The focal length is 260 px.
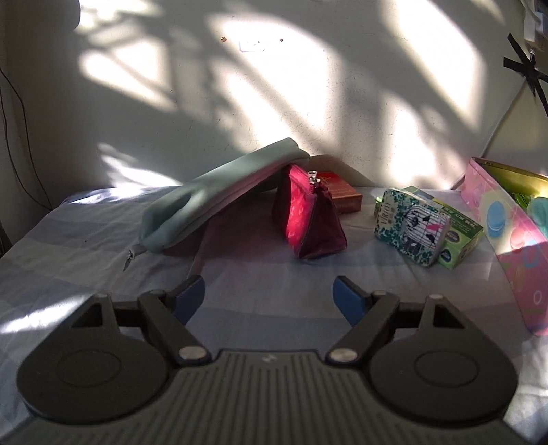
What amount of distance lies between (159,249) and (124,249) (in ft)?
0.295

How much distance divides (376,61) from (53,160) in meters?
0.632

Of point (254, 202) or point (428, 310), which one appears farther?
point (254, 202)

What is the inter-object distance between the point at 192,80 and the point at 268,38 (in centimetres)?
12.3

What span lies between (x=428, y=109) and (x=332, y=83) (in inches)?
6.11

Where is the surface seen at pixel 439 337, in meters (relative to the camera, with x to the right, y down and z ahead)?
(0.050, 0.034, 0.056)

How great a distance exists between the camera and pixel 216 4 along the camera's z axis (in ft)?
0.814

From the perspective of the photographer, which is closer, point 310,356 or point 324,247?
point 310,356

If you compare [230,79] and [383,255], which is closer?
[383,255]

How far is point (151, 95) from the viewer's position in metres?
0.330

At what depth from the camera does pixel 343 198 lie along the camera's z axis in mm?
305

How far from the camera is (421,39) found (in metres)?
0.241

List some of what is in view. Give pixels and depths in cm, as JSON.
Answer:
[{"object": "green box", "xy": [459, 237], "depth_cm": 21.0}, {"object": "red carton", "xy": [342, 197], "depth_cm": 30.5}, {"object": "grey-green flat pouch", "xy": [218, 197], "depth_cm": 22.4}]

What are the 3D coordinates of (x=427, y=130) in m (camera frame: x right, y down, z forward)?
(0.246, -0.138, 0.319)

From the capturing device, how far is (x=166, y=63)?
0.986ft

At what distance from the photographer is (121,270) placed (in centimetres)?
24.0

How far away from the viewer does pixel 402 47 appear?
10.04 inches

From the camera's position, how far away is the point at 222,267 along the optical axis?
0.241 metres
